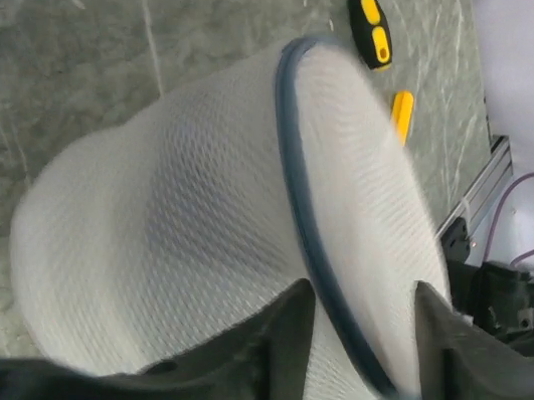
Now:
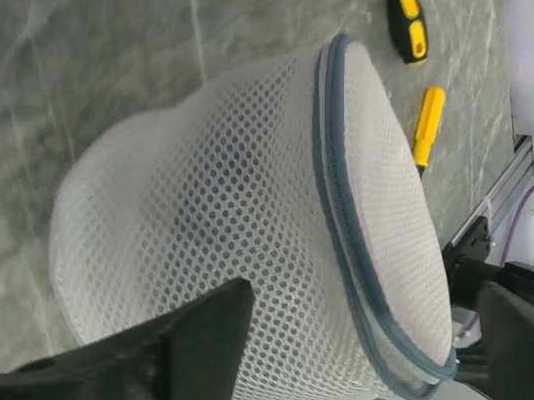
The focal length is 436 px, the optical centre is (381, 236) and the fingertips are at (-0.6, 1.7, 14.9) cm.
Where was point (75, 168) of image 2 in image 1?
[34, 185]
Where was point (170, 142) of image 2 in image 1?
[133, 155]
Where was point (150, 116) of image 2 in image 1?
[109, 130]
